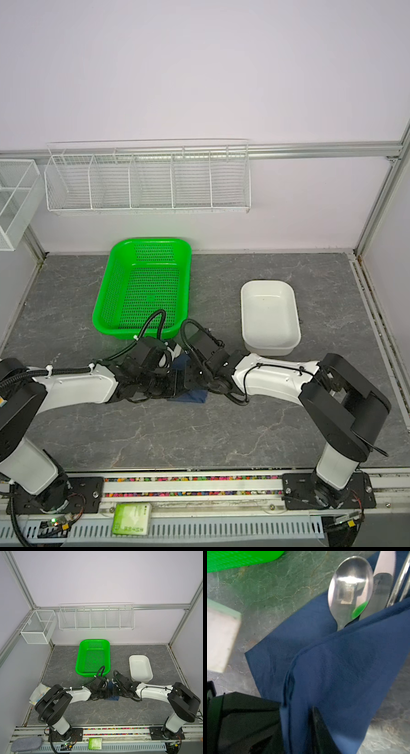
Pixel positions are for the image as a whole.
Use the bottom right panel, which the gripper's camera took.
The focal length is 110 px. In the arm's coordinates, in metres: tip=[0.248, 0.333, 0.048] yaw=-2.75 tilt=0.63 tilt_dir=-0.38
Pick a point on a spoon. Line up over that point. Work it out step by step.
Spoon: pixel (350, 586)
Where the gripper would land: (315, 696)
Offset right in the picture ≈ 0.035 m
Offset up in the picture ≈ 0.097 m
Picture right, in the arm's axes = (cos(yaw), sin(yaw)) = (cos(-2.75), sin(-2.75)) = (-0.924, -0.382)
Picture up, in the arm's axes = (-sin(yaw), cos(yaw)) = (0.382, -0.924)
Move = offset right × picture right + offset up × picture up = 0.035 × (-0.924, -0.382) + 0.097 × (0.382, -0.924) = (0.005, -0.103) m
Goal = tip + move = (0.248, 0.333) + (0.005, -0.103) = (0.253, 0.230) m
Length of the move = √(0.005² + (-0.103)²) = 0.103 m
Lined up already (within 0.02 m)? 0.103 ≥ 0.02, so no
